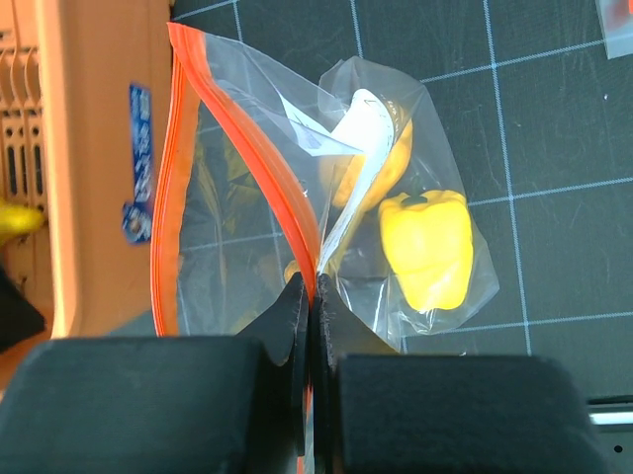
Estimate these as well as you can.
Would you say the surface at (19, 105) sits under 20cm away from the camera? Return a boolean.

False

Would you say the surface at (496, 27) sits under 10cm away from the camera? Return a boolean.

False

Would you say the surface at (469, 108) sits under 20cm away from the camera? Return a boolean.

False

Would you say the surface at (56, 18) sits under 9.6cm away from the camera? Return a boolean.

False

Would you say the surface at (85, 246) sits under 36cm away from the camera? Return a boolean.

True

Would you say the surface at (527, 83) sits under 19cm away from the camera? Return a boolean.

False

